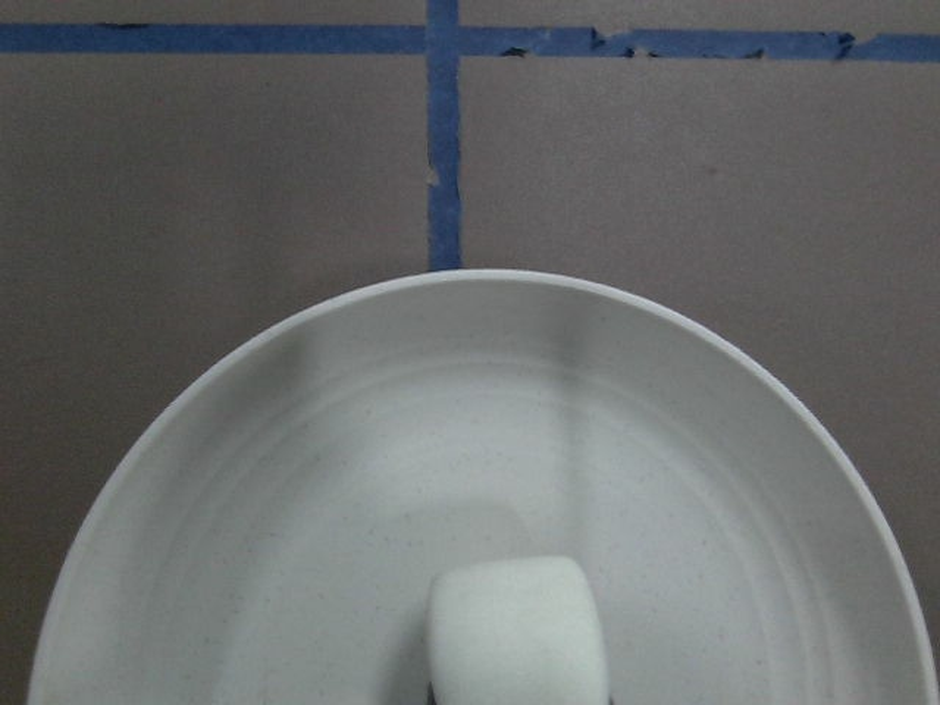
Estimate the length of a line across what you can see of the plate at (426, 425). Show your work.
Actual span ≈ 17.6 cm
Opposite edges: (106, 487), (864, 487)
Span in pixels = 864 - 106 = 758 px
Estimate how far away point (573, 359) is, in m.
0.179
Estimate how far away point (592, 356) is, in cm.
17.7
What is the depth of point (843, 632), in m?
0.166
